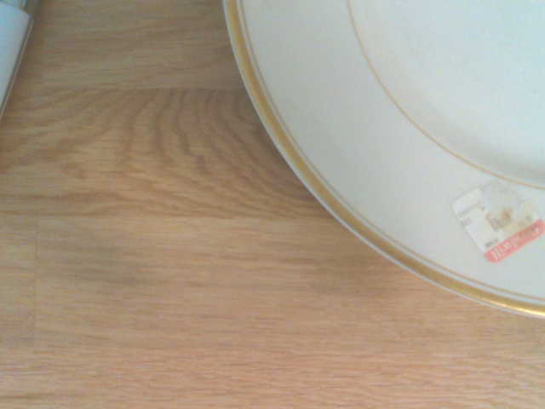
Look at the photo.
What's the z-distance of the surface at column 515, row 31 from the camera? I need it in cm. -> Looks like 20.9 cm.
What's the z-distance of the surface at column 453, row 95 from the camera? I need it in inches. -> About 8.2 in from the camera.
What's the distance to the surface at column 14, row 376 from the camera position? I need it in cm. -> The camera is 20.9 cm from the surface at column 14, row 376.
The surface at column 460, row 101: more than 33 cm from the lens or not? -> no
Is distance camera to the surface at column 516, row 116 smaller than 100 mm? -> no
